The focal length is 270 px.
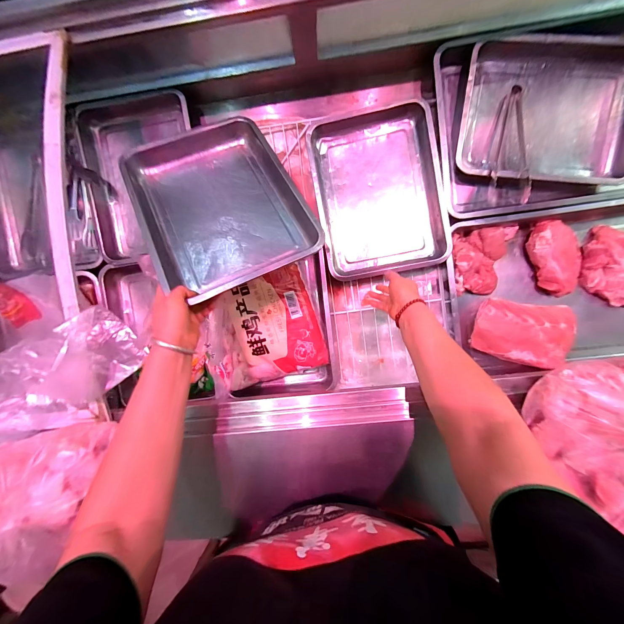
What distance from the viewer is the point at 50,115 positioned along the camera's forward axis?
45.1 centimetres

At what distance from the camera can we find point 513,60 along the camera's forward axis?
61.0 centimetres

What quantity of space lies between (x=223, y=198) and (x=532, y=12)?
0.750 m

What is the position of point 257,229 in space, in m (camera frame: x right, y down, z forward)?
(-0.111, -0.169, 0.547)

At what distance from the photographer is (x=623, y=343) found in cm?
64.2

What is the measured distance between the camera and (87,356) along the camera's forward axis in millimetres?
453

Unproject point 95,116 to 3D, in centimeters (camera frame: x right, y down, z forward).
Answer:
(-54.1, -49.0, 67.0)

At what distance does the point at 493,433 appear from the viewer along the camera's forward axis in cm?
29.1

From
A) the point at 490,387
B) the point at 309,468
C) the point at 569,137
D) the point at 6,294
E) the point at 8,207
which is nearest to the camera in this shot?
the point at 490,387

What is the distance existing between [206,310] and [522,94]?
0.859 metres

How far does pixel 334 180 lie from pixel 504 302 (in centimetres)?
50.5

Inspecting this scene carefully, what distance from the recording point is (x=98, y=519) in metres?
0.282

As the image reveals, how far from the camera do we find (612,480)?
0.341 m

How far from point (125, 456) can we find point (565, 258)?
0.898 meters

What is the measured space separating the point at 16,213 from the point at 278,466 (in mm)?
951

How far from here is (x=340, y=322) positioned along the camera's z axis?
0.704 m

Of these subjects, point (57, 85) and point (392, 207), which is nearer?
point (57, 85)

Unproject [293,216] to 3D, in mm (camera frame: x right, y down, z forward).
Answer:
(-38, -194, 544)

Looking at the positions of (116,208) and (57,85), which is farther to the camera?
(116,208)

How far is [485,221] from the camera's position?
647mm

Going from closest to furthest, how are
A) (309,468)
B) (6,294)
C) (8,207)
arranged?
(309,468) < (6,294) < (8,207)

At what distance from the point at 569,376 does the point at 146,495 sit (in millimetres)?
563

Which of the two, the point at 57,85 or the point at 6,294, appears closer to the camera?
the point at 57,85
